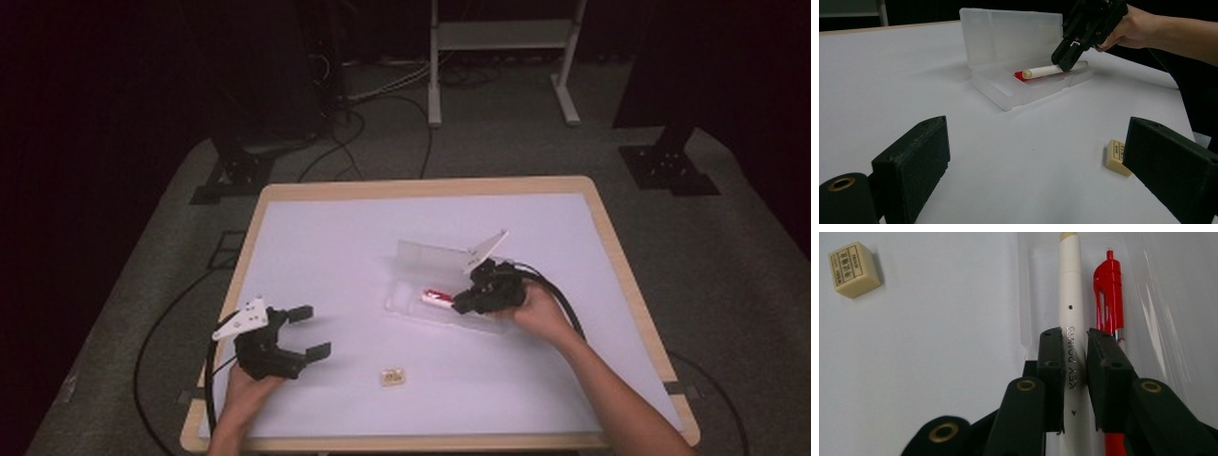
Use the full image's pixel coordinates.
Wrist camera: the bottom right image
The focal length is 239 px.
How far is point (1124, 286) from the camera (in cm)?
14.6
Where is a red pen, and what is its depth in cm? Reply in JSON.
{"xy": [1107, 290], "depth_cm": 13.4}
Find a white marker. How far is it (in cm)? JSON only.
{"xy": [1071, 292], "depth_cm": 9.7}
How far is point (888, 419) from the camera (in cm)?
13.2
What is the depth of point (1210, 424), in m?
0.12
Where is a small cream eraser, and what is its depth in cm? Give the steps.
Position in the image: (853, 268)
Edge pixels: (844, 247), (862, 294)
Size in the image = sqrt((862 - 844)**2 + (294 - 247)**2) = 50 px
Physical size ~ 3.4 cm
Depth = focal length * physical size / size in the image = 239 * 3.4 / 50 = 16.3 cm
